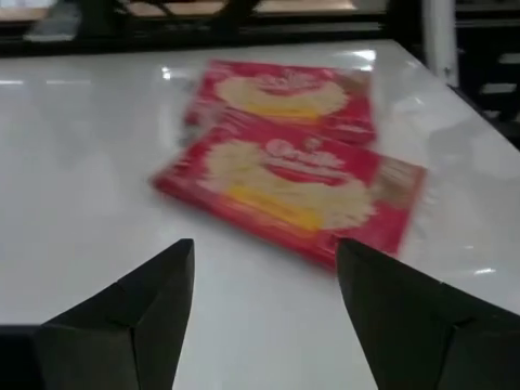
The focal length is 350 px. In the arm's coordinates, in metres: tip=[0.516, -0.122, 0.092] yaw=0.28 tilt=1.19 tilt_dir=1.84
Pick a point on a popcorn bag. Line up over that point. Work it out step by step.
Popcorn bag: pixel (303, 189)
Going straight down, the gripper lands at: (253, 373)
Gap right in the picture: about 0.036 m
Gap up in the picture: about 0.106 m
Picture right, in the arm's axes = (cos(yaw), sin(yaw)) = (cos(0.28), sin(0.28)) = (0.961, 0.276)
Picture up, in the arm's axes = (-sin(yaw), cos(yaw)) = (-0.276, 0.961)
Move = gap right * picture right + gap up * picture up = 0.036 * (0.961, 0.276) + 0.106 * (-0.276, 0.961) = (0.005, 0.112) m
Target = tip + move = (0.516, -0.122) + (0.005, 0.112) = (0.521, -0.010) m
Distance to move = sqrt(0.005^2 + 0.112^2) = 0.112 m
Lined up before the move (within 0.02 m)? 0.112 >= 0.02, so no
